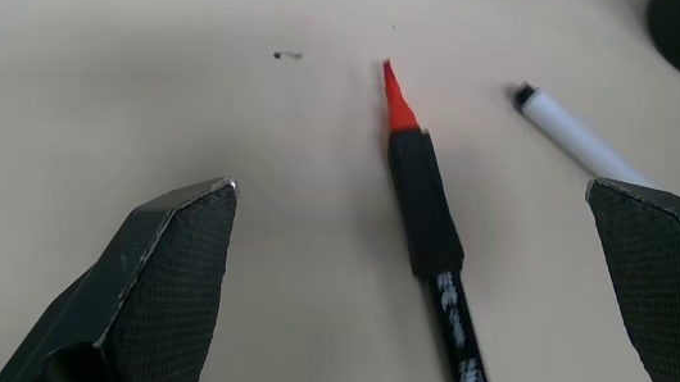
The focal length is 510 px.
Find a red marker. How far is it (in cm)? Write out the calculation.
Pixel: (427, 227)
Endpoints: (410, 267), (463, 254)
Apparent size = √((463 - 410)² + (267 - 254)²) = 55 px
True size ≈ 1.4 cm
Distance = focal length · true size / apparent size = 510 · 1.4 / 55 = 13.0 cm
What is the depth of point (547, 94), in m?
0.171
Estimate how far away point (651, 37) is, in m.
0.188
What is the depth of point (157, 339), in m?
0.066
